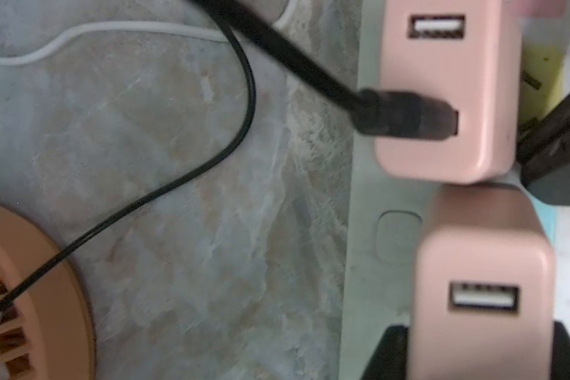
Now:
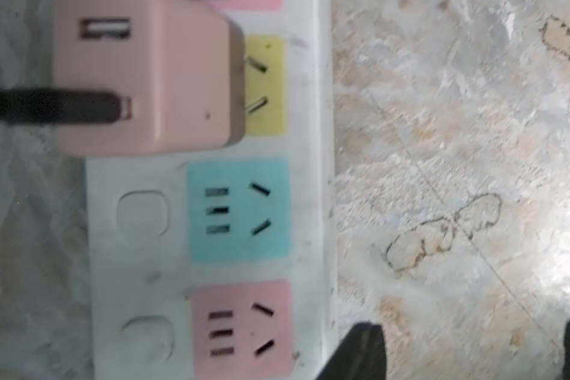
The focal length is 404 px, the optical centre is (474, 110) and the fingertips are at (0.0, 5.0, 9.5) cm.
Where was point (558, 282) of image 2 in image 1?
out of view
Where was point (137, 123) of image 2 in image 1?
[463, 141]
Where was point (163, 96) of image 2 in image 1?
[490, 112]
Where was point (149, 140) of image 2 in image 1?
[474, 163]
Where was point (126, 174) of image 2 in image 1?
[389, 191]
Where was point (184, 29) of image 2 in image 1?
[505, 31]
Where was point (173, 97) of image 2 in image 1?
[494, 112]
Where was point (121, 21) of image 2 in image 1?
[454, 18]
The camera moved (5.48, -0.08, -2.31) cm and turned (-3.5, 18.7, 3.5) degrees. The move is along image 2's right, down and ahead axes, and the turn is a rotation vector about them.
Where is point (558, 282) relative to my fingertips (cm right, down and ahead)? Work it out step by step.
In image 1: out of view, so can't triangulate
Depth ≈ 19.9 cm
Right of the camera ≈ 4.2 cm
Down from the camera ≈ 7.9 cm
Offset = (right, down, depth) - fingertips = (4.2, 7.9, 19.9) - (0.0, 5.0, 9.5) = (4.2, 2.9, 10.4) cm
Between the fingers? no
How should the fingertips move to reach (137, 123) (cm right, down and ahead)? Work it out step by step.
In image 1: (463, 141)
Lens distortion: small
Without the rotation = (463, 141) rotated by (3.5, -18.7, -3.5) degrees = (326, 122)
Disparity in x = 326 - 137 = 189 px
Pixels from centre = 326 - 474 = -148 px
Depth = (focal length · move right - pixels from centre · move ahead) / disparity = (404 · 5.48 - (-148) · (-2.31)) / 189 = (2213.92 - 341.88) / 189 = 1872.04 / 189 = 9.9 cm
Right of the camera = (x - centre x) · depth / focal length = (137 - 474) · 9.9 / 404 = -8.3 cm
Down from the camera = (y - centre y) · depth / focal length = (123 - 110) · 9.9 / 404 = 0.3 cm
Offset = (right, down, depth) - fingertips = (-8.3, 0.3, 9.9) - (0.0, 5.0, 9.5) = (-8.3, -4.7, 0.4) cm
Between the fingers? no
